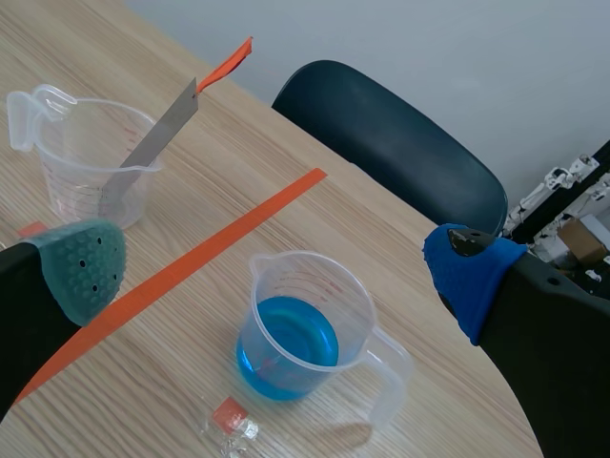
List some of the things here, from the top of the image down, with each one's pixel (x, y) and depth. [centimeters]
1. orange tape strip: [239, 55], 25.6 cm
2. dark blue chair: [372, 128], 62.6 cm
3. clear plastic measuring cup: [80, 143], 31.8 cm
4. orange tape strip: [35, 227], 30.8 cm
5. brown cardboard box: [580, 241], 176.0 cm
6. orange tape strip: [134, 301], 29.8 cm
7. clear plastic measuring cup: [310, 320], 31.3 cm
8. orange tape strip: [230, 414], 26.8 cm

